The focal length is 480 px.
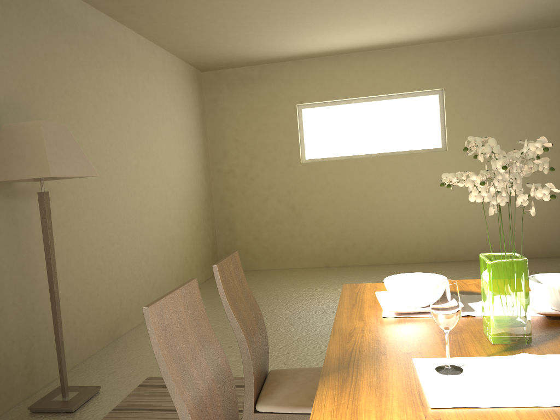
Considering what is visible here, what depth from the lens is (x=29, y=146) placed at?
2850 mm

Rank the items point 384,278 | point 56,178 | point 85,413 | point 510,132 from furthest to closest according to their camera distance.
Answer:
point 510,132, point 384,278, point 56,178, point 85,413

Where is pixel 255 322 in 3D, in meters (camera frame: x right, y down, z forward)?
(-0.10, 0.47, 2.04)

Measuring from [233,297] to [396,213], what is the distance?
206 inches

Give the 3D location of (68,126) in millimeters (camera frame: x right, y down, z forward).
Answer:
(-1691, -672, 3880)

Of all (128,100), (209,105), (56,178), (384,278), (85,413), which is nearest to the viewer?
(85,413)

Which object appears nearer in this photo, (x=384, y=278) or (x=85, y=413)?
(x=85, y=413)

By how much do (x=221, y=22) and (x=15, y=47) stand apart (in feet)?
7.40

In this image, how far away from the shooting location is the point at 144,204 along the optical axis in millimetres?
5070

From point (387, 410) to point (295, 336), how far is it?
3075 mm

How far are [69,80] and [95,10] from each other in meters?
0.89

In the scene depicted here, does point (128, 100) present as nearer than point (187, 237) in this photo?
Yes

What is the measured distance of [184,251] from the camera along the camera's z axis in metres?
6.05

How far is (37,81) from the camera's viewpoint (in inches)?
140

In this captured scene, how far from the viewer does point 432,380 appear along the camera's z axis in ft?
3.94

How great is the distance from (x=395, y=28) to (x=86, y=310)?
455 centimetres

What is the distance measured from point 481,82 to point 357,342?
5.92 meters

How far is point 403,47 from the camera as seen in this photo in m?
6.63

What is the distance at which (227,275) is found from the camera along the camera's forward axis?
192cm

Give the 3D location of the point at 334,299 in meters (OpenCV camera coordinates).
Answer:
(0.58, 0.96, 5.17)

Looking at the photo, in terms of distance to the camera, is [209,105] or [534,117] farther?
[209,105]

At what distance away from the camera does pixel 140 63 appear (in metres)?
5.21

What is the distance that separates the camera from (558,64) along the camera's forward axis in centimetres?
629
